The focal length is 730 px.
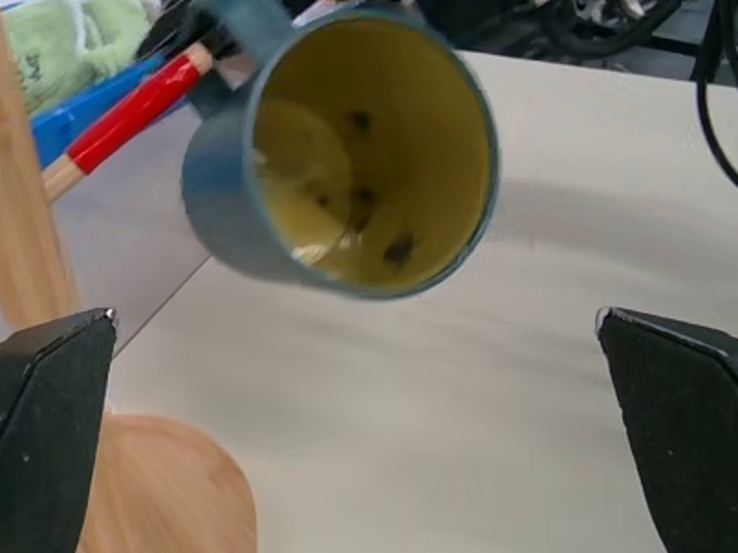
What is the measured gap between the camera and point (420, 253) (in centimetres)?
22.9

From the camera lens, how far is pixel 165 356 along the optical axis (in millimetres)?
397

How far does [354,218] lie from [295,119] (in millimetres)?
41

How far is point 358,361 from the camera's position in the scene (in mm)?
393

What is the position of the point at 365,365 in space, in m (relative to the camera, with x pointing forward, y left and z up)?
(0.391, 0.002, -0.048)

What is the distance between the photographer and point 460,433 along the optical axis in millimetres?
355

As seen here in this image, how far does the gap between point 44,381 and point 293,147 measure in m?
0.192

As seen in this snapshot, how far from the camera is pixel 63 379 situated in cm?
8.0

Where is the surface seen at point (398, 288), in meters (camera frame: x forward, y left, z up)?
(0.213, -0.008, -0.004)

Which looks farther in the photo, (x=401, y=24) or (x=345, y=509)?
(x=345, y=509)

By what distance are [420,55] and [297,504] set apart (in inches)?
8.05

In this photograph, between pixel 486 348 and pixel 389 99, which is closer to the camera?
pixel 389 99

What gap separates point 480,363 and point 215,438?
14.4 cm

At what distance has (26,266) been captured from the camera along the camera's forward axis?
20.0 cm

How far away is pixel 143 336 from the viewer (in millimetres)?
411

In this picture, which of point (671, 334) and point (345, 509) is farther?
point (345, 509)

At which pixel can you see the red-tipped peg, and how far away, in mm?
(140, 114), 231 mm

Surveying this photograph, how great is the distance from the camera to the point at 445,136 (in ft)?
0.768
